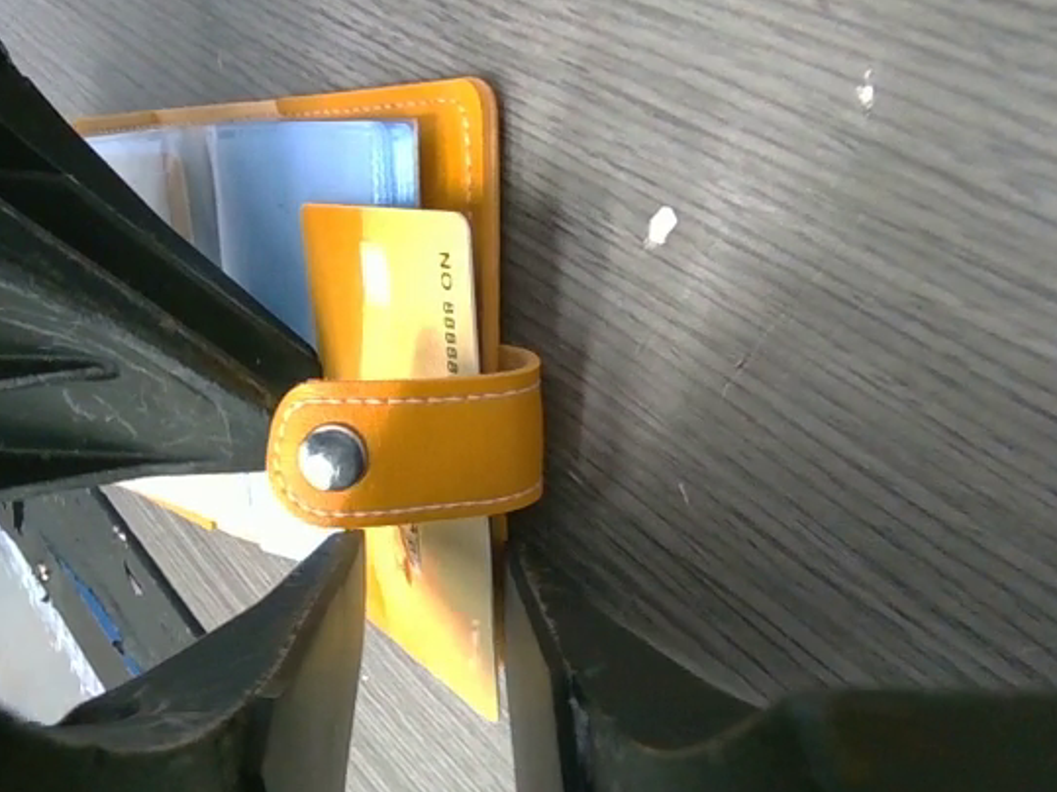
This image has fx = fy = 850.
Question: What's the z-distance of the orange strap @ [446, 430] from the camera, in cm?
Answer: Roughly 12.0 cm from the viewpoint.

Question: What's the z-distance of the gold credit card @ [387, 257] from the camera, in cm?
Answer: Roughly 13.2 cm from the viewpoint.

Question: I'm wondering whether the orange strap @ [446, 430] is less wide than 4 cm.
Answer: yes

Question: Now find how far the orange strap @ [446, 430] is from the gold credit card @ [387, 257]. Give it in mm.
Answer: About 31 mm.

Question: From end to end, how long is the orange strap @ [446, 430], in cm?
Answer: It comes to about 4.0 cm.

